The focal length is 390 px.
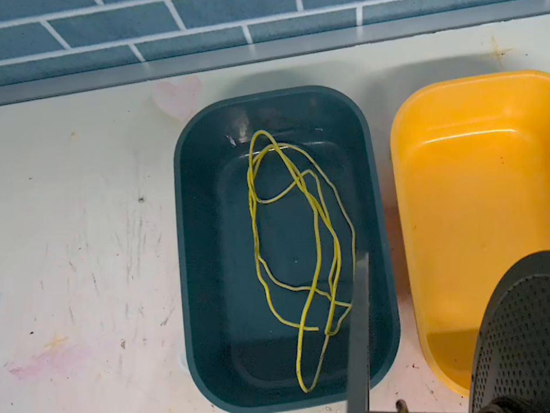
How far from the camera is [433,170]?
0.367 m

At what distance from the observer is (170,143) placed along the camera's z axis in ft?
1.472

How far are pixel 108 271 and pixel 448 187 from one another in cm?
34.0

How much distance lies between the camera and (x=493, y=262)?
1.068 ft

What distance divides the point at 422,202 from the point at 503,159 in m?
0.090

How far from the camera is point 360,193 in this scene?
0.367 m

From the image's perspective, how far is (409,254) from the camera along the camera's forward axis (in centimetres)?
28.5

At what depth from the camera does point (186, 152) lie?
1.205 feet

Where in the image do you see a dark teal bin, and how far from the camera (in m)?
[183,206], 0.347 m

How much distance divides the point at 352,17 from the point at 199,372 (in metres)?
0.379

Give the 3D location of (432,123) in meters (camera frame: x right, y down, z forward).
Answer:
(0.148, -0.071, 0.359)

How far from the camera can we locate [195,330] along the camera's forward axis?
312 mm

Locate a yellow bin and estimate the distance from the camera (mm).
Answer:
(503, 192), 346 mm

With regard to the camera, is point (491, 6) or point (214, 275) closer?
point (214, 275)

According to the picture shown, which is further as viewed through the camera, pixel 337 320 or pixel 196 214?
pixel 196 214

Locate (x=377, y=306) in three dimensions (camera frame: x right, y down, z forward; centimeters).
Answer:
(8.9, 8.1, 31.9)

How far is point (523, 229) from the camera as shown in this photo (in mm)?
330

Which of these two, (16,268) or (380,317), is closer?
(380,317)

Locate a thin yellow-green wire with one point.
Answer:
[292,241]

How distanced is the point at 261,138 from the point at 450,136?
182 millimetres
